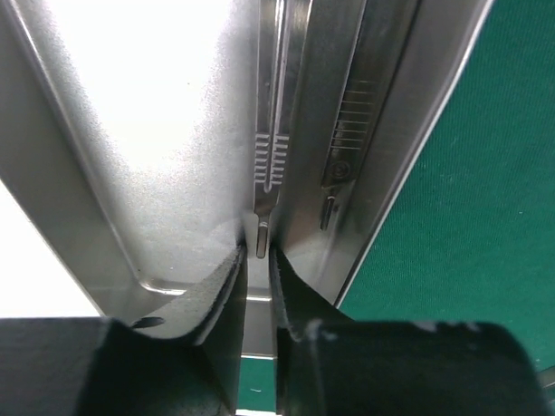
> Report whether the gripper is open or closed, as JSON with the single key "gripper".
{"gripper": "open"}
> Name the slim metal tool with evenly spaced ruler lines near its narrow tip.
A scalpel handle
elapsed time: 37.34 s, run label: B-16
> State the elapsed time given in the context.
The elapsed time is 37.34 s.
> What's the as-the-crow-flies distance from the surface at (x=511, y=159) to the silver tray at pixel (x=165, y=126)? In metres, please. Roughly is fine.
0.10 m
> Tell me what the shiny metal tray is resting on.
A green cloth-like surface
